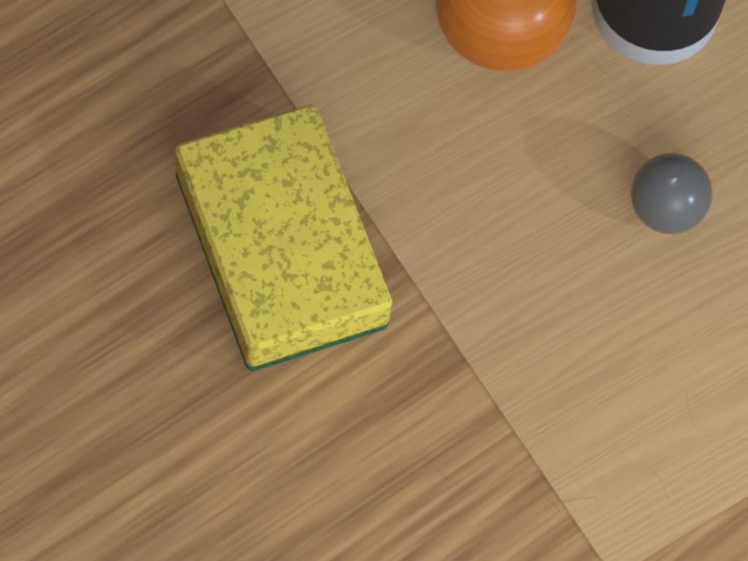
Question: Distance of the sponge at (282, 237) from the lens (m)? Reply in plain English.
Answer: Around 1.38 meters.

Question: How far off is the point at (141, 22) from whoever took this picture (m)? Reply in plain English.
Answer: 1.45 meters.

Question: depth from camera for the ball at (671, 193)
I need it in m. Reply in plain English.
Answer: About 1.40 meters from the camera.

Question: What is the distance between the camera and the point at (334, 224) (m)? Reply in plain English.
Answer: Depth: 1.38 meters.

Question: What depth would a depth sensor at the camera report for the point at (435, 142) (m)? Reply in plain English.
Answer: It's about 1.44 meters away.

Question: Based on this photo, what's the distance between the ball at (671, 193) and the sponge at (282, 237) (m)? Reply in plain English.
Answer: I get 0.18 meters.

Question: Guess how far the point at (340, 261) is from the lens. I need it in m. Reply in plain English.
Answer: The camera is 1.38 meters from the point at (340, 261).

Question: need distance the point at (340, 261) to the point at (334, 224)
I need it in m. Reply in plain English.
Answer: Looks like 0.02 meters.

